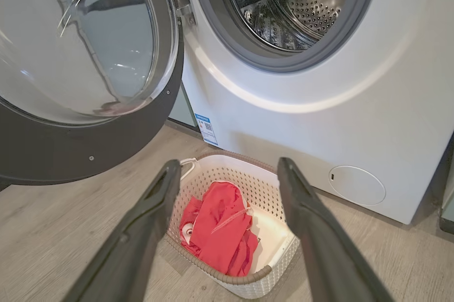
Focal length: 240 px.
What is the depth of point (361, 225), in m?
0.504
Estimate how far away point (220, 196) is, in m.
0.508
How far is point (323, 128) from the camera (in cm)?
45.3
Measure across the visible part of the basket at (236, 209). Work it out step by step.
True size ≈ 23.3 cm
Edges: (198, 267), (267, 165)
Size in the image = √((267 - 198)² + (267 - 165)²) = 123 px
